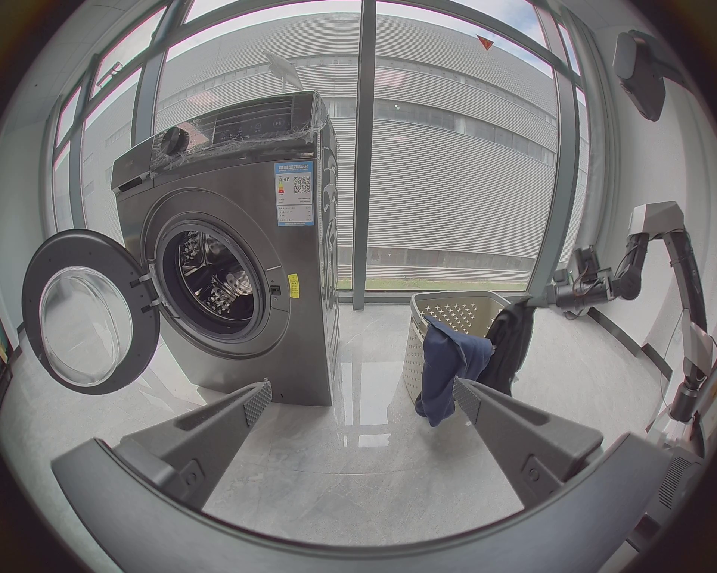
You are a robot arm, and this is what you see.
<question>Please estimate how far the blue garment at 445,365 lies from the point at 363,377. Measure in inches.</question>
<answer>Roughly 16 in.</answer>
<question>Please estimate how far the cream laundry basket at 455,301 lies from the dark grey garment at 511,344. Measure in inches.</question>
<answer>Roughly 11 in.</answer>
<question>Please estimate how far the grey washing machine at 238,254 lies from the point at 393,143. Measure in inches.</question>
<answer>Roughly 39 in.</answer>
<question>Please estimate how far the point at 263,270 lies from the point at 436,216. Measure in inches.</question>
<answer>Roughly 42 in.</answer>
<question>Please estimate how far the point at 329,246 lies from the point at 508,262. Measure in inches.</question>
<answer>Roughly 57 in.</answer>
